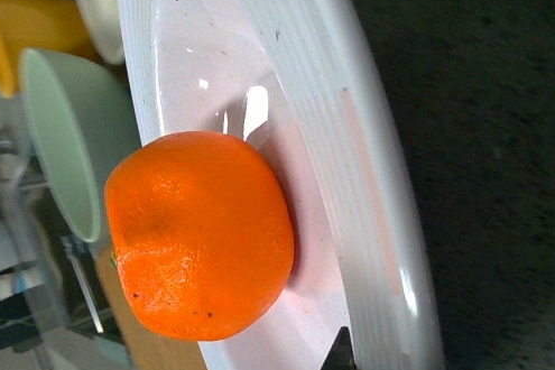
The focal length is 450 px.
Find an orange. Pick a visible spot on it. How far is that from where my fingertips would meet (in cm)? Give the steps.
Where the fingertips would meet: pixel (358, 340), depth: about 10.0 cm
Orange: pixel (196, 211), depth: about 13.2 cm
Ahead = object depth - fingertip depth = 13.2 - 10.0 = 3.2 cm
Right of the fingertips: about -4.5 cm
Down from the fingertips: about -3.1 cm
Total distance = sqrt(ahead^2 + right^2 + down^2) = sqrt(3.2^2 + (-4.5)^2 + (-3.1)^2) = 6.3 cm
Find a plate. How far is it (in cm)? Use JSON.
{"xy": [249, 52], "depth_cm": 14.4}
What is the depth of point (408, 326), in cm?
6.2
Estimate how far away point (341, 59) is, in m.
0.058
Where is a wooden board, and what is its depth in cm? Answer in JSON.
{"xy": [169, 363], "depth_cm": 42.8}
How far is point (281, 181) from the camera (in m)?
0.155
